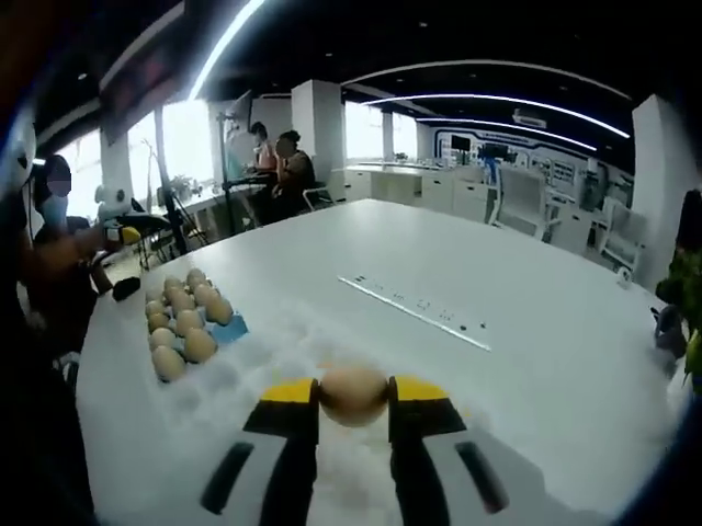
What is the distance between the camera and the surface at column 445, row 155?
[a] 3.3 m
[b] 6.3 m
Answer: b
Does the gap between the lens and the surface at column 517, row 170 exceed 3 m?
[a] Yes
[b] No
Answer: b
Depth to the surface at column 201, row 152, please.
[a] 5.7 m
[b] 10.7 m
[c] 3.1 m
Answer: c
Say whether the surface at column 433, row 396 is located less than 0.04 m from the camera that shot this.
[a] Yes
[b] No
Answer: b
